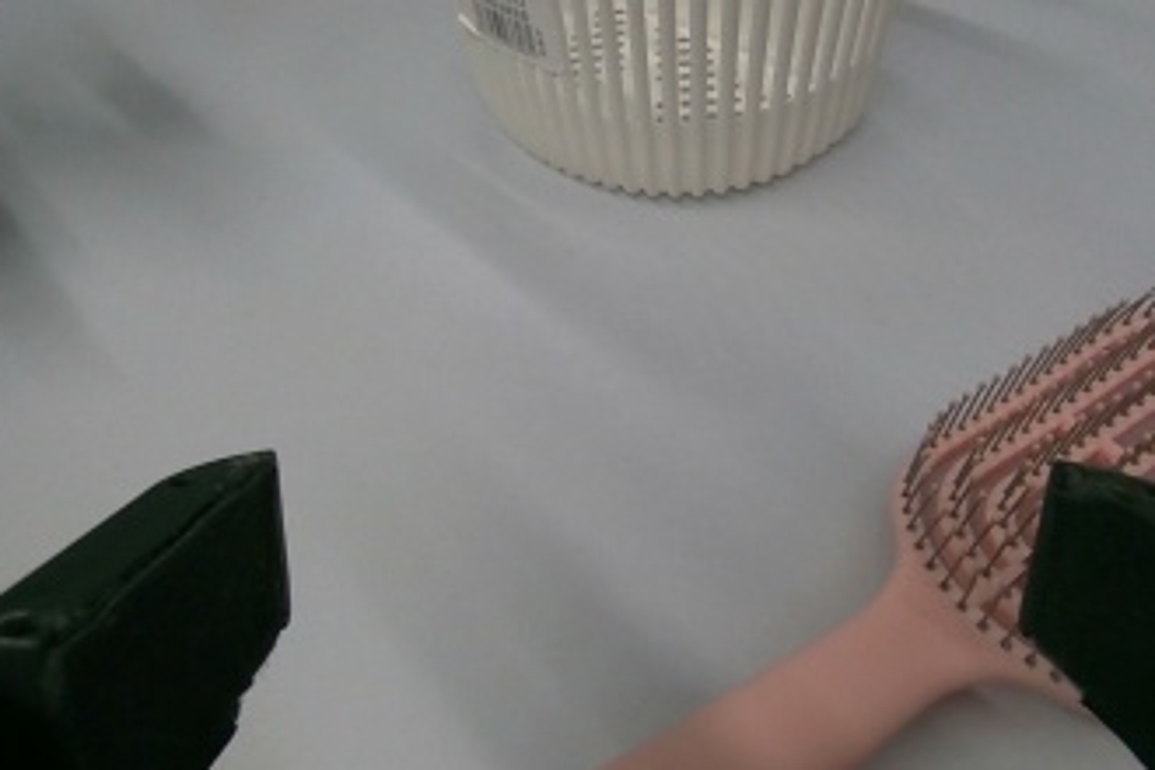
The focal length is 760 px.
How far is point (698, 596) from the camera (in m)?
0.173
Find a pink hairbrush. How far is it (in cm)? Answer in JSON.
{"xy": [957, 516], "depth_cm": 16.4}
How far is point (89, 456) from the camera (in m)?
0.221
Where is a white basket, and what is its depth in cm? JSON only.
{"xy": [673, 89], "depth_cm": 21.0}
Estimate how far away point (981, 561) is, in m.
0.158
